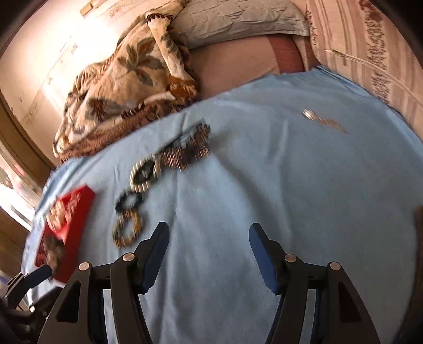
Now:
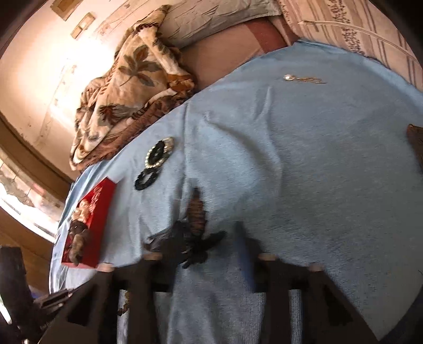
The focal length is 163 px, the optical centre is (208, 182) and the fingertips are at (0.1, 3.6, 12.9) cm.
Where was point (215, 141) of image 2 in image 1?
[214, 180]
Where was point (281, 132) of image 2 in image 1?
[295, 191]
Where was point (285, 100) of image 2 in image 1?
[303, 146]
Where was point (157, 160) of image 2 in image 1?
[144, 181]
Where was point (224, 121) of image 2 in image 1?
[228, 154]
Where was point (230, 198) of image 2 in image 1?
[226, 263]
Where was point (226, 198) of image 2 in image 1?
[222, 261]
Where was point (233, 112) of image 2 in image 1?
[239, 143]
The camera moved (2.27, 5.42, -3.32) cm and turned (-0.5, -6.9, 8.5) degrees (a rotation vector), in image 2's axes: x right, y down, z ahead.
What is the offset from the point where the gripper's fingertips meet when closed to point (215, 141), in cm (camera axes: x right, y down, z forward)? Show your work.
Match in image 1: (214, 180)
Lens distortion: small
Without the rotation = (214, 180) rotated by (0.5, 6.9, -8.5) degrees = (233, 176)
Parallax in y = 176 − 141 = 35 px
Pixels from centre = 176 − 182 = -6 px
Depth = (focal length × move down − pixels from centre × move ahead) ÷ parallax = (163 × 5.42 − (-6) × (-3.32)) ÷ 35 = (883.46 − 19.92) ÷ 35 = 863.54 ÷ 35 = 24.7 cm
Right of the camera = (x − centre x) × depth ÷ focal length = (215 − 208) × 24.7 ÷ 163 = 1.1 cm
Down from the camera = (y − centre y) × depth ÷ focal length = (141 − 182) × 24.7 ÷ 163 = -6.2 cm
Offset = (right, down, depth) − fingertips = (1.1, -6.2, 24.7) − (0.1, 3.6, 12.9) = (1.0, -9.8, 11.8) cm
Between the fingers? no
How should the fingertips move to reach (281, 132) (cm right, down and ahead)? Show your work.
Match in image 1: (295, 191)
Lens distortion: too large to triangulate
Depth by eye ≈ 17.9 cm
Right of the camera ≈ 8.9 cm
Down from the camera ≈ -6.1 cm
Offset = (right, down, depth) − fingertips = (8.9, -6.1, 17.9) − (0.1, 3.6, 12.9) = (8.8, -9.7, 5.0) cm
Between the fingers? no
